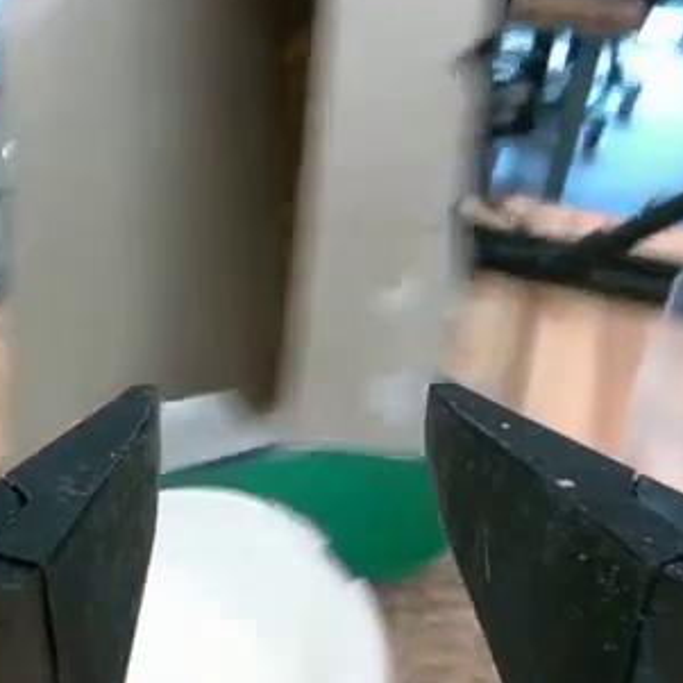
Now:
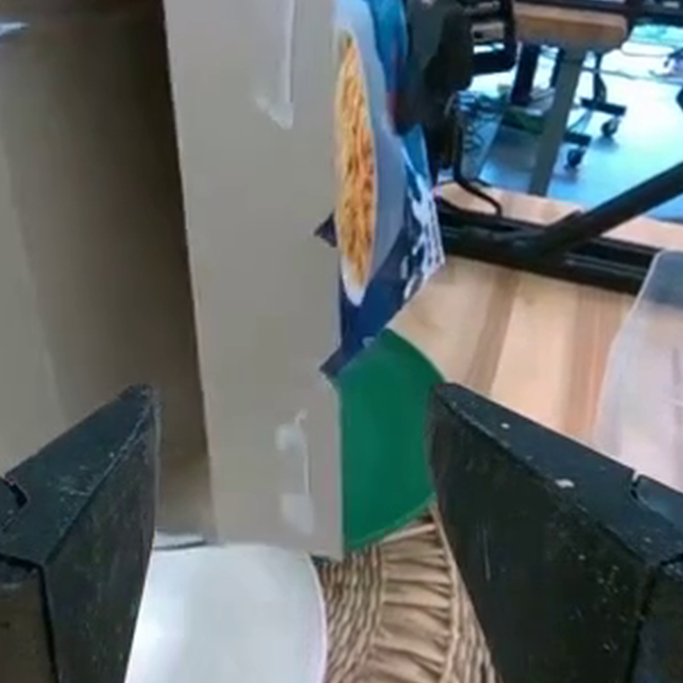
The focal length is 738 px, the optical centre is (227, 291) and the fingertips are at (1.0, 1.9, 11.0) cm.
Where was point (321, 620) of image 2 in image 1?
[378, 640]
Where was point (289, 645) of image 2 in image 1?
[344, 660]
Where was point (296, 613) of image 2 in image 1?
[351, 630]
